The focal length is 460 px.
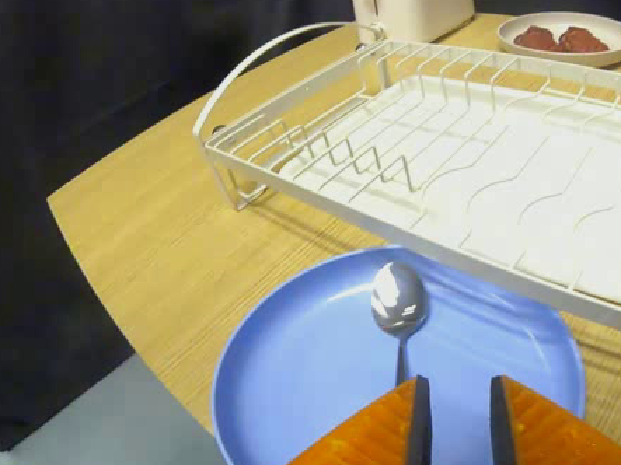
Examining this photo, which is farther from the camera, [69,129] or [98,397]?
[98,397]

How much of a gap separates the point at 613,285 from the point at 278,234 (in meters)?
0.24

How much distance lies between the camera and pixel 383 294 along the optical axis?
258mm

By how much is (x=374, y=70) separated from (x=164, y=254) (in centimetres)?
34.0

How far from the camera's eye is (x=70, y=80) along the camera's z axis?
2.728 feet

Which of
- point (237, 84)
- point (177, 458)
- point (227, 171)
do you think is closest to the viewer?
point (227, 171)

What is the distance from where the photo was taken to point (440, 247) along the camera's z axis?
223 mm

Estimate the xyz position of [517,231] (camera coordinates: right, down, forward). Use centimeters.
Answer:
(13.7, 0.1, 28.3)

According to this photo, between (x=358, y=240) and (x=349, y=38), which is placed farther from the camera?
(x=349, y=38)

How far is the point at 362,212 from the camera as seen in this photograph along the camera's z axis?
25.8 centimetres

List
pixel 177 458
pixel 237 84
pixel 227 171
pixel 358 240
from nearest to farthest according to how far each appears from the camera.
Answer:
pixel 358 240
pixel 227 171
pixel 237 84
pixel 177 458

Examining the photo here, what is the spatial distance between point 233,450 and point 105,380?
139.8 centimetres

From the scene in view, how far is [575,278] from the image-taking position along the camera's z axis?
0.782 feet

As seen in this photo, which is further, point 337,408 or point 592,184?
point 592,184

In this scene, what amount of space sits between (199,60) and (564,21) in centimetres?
76.7

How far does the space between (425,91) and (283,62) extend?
0.31 m

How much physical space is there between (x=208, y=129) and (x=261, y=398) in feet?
1.39

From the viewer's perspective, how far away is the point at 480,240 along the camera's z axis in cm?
28.8

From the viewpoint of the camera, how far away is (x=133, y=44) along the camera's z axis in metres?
0.87

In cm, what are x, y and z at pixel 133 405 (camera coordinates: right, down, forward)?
(-58.4, 59.7, 125.2)

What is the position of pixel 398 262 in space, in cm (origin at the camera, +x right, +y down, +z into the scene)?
(5.2, 2.1, 27.0)

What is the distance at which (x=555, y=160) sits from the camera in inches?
12.71

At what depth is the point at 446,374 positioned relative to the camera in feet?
0.72
